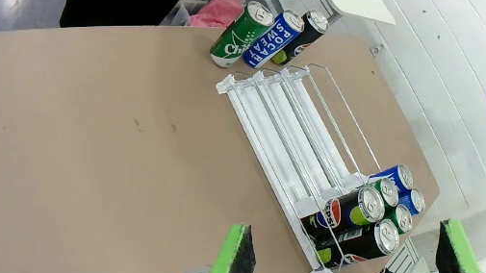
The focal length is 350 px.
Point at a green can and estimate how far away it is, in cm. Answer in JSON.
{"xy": [254, 20], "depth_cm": 53.5}
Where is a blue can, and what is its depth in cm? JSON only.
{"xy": [411, 198], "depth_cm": 60.7}
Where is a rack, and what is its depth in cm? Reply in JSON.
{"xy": [306, 167], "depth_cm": 65.0}
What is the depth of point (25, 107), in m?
0.348
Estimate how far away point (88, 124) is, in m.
0.404
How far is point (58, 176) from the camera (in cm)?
34.9
